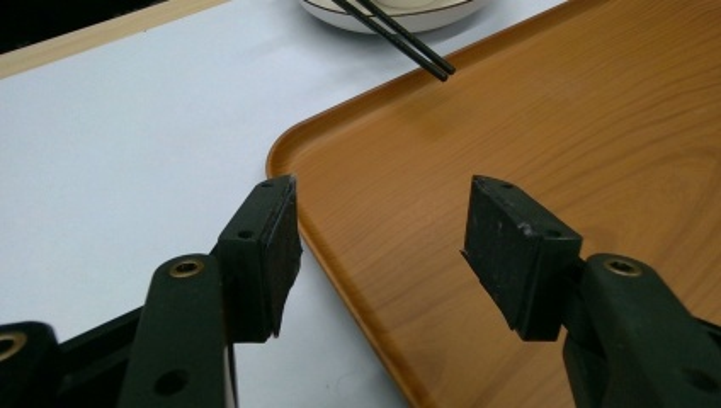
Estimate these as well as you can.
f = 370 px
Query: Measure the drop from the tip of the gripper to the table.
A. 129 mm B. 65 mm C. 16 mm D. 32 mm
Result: B
